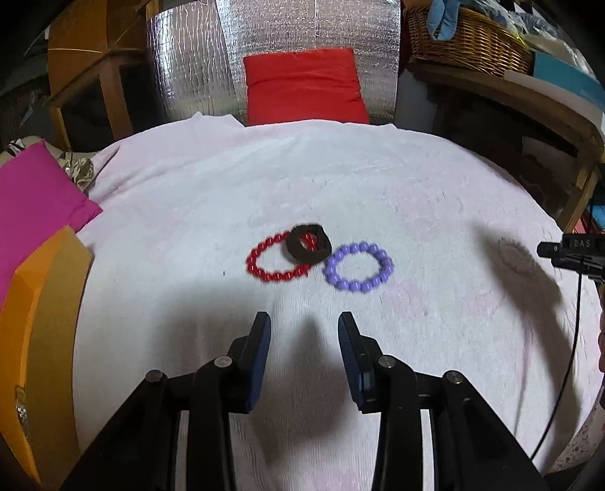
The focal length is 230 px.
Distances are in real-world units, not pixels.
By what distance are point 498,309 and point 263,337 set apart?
21.1 centimetres

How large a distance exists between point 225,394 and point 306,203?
0.236 m

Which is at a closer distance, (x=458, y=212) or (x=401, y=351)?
(x=401, y=351)

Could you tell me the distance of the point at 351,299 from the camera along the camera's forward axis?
179mm

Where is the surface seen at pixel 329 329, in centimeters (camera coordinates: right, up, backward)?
(2.0, -5.1, -16.3)

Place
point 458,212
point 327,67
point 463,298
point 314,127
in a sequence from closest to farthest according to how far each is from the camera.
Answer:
point 463,298 < point 458,212 < point 314,127 < point 327,67

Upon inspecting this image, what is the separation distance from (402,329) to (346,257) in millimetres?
83

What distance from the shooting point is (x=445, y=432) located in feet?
0.148

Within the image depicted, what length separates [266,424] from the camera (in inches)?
4.64

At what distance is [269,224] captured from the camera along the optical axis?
0.250 meters

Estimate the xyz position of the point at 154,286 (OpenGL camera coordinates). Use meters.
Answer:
(-0.150, -0.028, -0.200)

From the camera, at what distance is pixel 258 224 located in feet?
0.822

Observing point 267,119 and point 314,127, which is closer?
point 314,127

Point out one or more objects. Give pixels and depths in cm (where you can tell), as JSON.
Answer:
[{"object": "purple bead bracelet", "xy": [359, 267]}, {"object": "red bead bracelet", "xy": [265, 270]}, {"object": "black ring-shaped band", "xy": [308, 243]}, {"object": "wicker basket", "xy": [469, 42]}, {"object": "red cushion", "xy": [303, 87], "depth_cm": 61.1}, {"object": "orange box", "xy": [42, 310]}]

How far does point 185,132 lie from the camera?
45.5 centimetres

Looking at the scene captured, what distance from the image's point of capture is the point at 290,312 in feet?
0.575

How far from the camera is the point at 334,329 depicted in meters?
0.163

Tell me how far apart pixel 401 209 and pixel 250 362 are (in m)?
0.246
